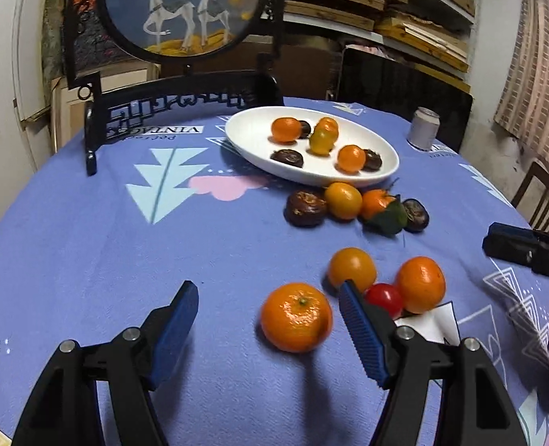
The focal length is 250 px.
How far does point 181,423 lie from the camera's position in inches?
3.88

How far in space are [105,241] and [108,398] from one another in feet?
0.463

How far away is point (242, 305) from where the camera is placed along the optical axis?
0.549 ft

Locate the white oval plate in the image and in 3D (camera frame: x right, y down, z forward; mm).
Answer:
(258, 135), at (-25, -135, 365)

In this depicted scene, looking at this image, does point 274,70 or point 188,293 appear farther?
point 274,70

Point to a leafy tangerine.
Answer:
[378, 203]

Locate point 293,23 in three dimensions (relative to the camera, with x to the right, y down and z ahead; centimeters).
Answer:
(9.8, -98.6, 92.7)

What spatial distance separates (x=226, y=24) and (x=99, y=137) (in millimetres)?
290

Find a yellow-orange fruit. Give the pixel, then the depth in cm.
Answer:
(352, 268), 16.6 cm

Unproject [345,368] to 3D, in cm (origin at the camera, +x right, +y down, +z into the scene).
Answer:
(4.7, 9.5, 13.8)

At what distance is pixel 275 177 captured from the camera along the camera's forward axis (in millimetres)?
296

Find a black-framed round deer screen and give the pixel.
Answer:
(177,3)

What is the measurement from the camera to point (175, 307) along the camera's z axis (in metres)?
0.092

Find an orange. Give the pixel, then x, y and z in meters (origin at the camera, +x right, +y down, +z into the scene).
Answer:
[420, 285], at (0.107, 0.046, 0.154)

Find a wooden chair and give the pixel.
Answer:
(547, 195)

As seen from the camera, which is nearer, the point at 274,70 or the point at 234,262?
the point at 234,262

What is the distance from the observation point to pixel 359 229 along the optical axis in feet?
0.799

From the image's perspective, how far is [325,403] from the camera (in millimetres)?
119

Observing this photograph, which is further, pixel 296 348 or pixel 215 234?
pixel 215 234

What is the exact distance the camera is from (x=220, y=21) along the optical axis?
0.314 meters

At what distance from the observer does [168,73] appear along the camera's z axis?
914 mm

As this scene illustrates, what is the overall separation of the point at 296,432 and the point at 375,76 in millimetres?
1299
